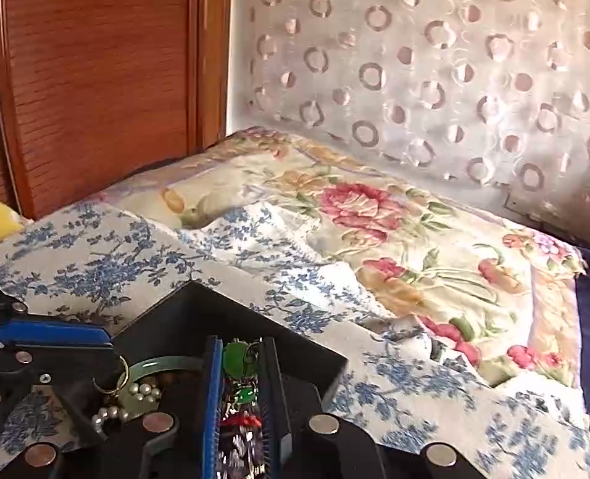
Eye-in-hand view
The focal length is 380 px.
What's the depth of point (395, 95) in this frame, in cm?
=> It's about 186.2 cm away.
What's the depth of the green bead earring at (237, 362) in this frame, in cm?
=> It's about 11.9 cm away.
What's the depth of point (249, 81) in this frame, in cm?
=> It's about 220.0 cm away.
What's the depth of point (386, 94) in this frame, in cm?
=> It's about 188.0 cm away.
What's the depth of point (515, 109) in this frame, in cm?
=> It's about 158.6 cm away.
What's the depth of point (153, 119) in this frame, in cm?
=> It's about 115.8 cm away.
